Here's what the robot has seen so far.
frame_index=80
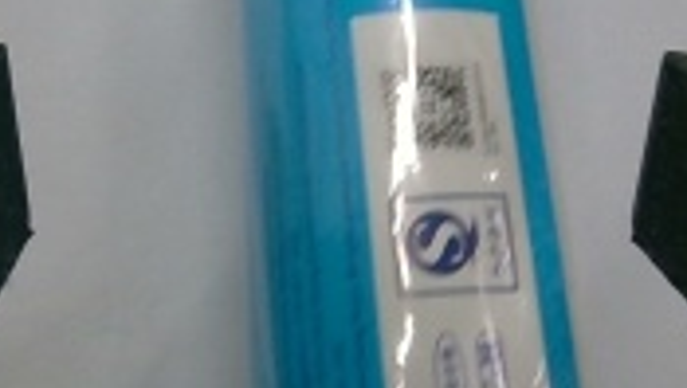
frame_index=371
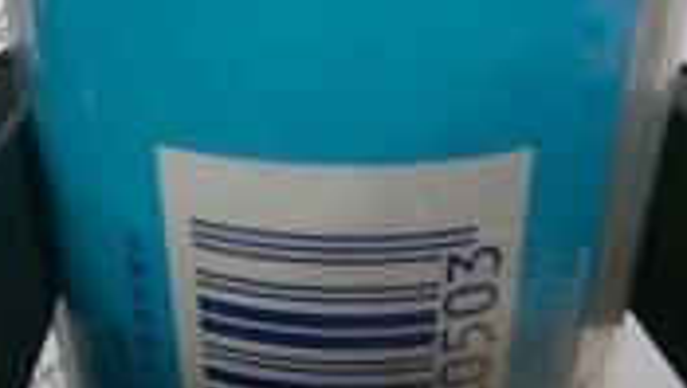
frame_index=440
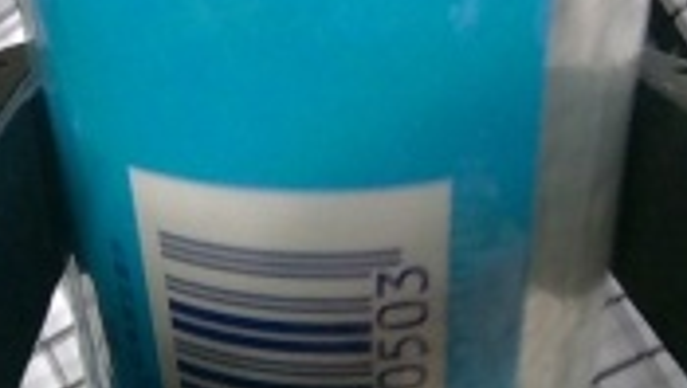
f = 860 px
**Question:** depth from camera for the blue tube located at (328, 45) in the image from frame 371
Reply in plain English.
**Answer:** The camera is 5.9 centimeters from the blue tube located at (328, 45) in the image from frame 371.

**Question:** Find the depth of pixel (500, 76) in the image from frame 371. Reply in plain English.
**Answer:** Around 6.2 centimeters.

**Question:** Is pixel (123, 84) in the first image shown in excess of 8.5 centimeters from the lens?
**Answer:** yep

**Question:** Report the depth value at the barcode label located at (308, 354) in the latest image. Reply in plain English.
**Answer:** Somewhere near 7.2 centimeters.

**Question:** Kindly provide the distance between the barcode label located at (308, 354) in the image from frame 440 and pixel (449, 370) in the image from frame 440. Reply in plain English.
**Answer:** roughly 1.2 centimeters

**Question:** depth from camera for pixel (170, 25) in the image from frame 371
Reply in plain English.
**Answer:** Roughly 6.0 centimeters.

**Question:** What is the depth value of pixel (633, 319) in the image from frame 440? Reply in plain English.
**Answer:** Estimated at 18.9 centimeters.

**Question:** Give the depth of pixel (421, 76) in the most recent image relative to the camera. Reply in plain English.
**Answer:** About 6.2 centimeters.

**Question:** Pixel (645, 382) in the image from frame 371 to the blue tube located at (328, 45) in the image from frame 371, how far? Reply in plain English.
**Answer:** Estimated: 27.7 centimeters.

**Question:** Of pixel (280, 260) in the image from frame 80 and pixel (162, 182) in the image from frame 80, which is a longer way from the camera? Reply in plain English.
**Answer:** Pixel (162, 182) in the image from frame 80 sits farther back.

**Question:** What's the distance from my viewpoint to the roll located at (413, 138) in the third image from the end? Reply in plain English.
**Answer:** I'd say 13.7 centimeters.

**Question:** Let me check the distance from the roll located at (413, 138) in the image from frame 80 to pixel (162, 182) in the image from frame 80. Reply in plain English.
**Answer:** That's roughly 7.6 centimeters.

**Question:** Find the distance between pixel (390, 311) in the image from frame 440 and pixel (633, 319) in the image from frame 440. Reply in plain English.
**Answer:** Somewhere around 13.3 centimeters.

